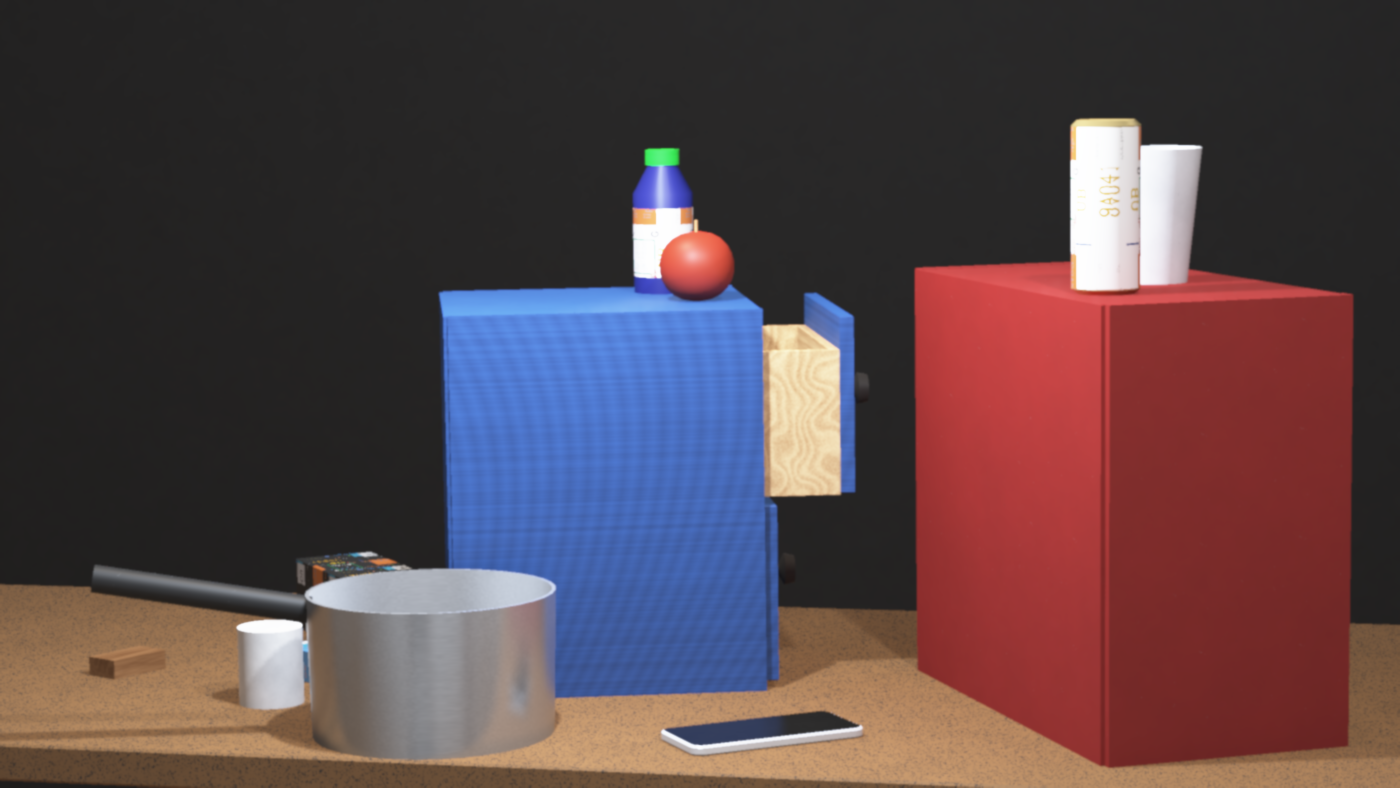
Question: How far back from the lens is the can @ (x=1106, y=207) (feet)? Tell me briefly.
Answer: The camera is 7.9 ft from the can @ (x=1106, y=207).

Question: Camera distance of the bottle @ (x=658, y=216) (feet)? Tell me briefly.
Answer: Close to 9.1 ft.

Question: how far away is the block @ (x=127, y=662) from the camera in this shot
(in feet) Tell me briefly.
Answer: I'd estimate 9.0 ft.

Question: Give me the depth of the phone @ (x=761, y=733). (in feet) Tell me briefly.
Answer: About 8.1 ft from the camera.

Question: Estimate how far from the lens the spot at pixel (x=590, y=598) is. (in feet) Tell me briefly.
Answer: 8.6 ft.

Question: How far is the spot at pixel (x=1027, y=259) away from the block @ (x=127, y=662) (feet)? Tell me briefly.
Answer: I'd say 8.9 ft.

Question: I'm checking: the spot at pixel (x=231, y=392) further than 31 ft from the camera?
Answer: No

